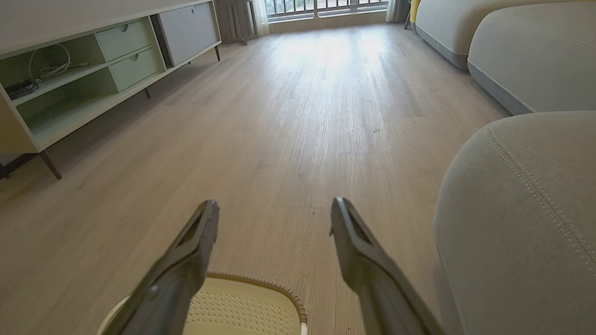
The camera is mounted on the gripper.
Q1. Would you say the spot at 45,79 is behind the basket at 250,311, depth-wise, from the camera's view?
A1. yep

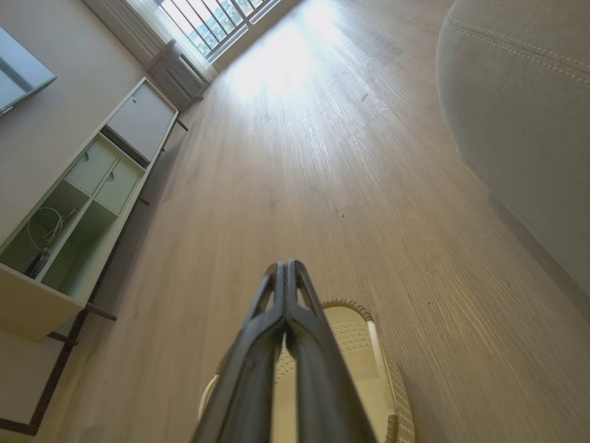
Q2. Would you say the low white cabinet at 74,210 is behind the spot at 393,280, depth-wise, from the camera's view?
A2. yep

